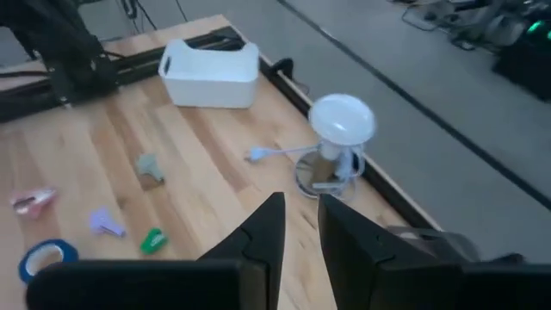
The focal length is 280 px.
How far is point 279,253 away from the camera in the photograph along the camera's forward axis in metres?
0.081

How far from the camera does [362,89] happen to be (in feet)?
6.763

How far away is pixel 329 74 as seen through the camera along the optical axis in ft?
7.029

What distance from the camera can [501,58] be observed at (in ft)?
7.446

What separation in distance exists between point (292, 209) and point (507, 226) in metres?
1.553

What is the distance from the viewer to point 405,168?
5.396ft

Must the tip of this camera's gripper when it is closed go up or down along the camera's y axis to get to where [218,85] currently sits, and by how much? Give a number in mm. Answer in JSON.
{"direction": "up", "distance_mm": 160}

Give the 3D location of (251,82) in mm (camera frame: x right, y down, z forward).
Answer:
(-48, -148, 562)

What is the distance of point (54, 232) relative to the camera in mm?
434

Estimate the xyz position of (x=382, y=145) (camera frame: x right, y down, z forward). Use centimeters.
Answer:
(66.4, -7.0, 174.7)

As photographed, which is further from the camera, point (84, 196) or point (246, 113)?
point (246, 113)

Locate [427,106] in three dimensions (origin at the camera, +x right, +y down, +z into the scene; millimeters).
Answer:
(1085, -358, 2002)

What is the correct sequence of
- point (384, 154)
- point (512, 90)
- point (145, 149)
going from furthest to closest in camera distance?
point (512, 90)
point (384, 154)
point (145, 149)

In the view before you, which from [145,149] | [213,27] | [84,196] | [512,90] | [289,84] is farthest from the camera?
[512,90]

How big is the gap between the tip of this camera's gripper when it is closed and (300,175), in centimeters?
41.6

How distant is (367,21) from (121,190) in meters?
2.837

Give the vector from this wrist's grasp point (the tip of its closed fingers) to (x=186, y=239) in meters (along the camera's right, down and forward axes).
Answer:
(-0.153, 0.114, 0.336)

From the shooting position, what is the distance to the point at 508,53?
7.230ft

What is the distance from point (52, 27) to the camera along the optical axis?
47.2 cm

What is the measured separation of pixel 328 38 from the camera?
2.449 metres

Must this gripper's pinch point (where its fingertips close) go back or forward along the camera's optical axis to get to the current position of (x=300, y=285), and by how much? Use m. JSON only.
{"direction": "forward", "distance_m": 0.310}

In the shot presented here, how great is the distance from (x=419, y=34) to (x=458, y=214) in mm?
1885

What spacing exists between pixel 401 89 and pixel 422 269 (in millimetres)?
2308

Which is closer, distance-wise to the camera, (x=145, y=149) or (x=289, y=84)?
(x=145, y=149)

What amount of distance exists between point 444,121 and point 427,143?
0.275m

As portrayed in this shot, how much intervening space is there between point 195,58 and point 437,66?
232.2 centimetres

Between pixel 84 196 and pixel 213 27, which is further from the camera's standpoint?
pixel 213 27
